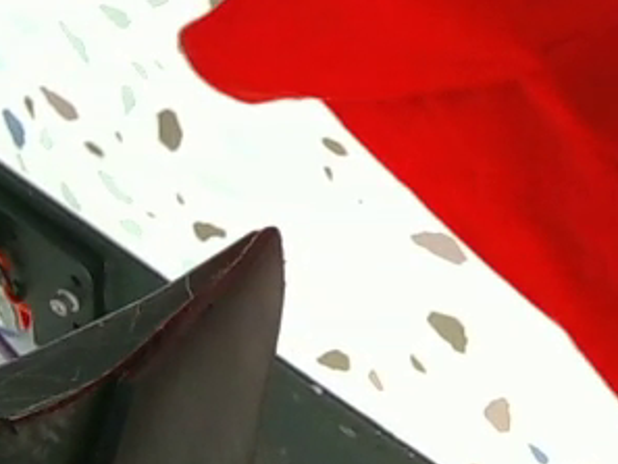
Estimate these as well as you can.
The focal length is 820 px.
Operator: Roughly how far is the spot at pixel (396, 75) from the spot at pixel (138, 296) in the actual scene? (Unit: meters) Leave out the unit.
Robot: 0.237
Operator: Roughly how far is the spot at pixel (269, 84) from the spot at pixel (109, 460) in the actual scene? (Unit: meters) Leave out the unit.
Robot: 0.161
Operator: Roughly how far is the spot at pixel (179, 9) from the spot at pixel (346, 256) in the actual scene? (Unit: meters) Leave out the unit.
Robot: 0.103
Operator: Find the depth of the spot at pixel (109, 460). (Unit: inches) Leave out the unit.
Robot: 3.3
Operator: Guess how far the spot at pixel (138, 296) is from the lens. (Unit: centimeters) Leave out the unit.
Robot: 40.9
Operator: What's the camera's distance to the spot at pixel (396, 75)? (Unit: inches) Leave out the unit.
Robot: 8.1
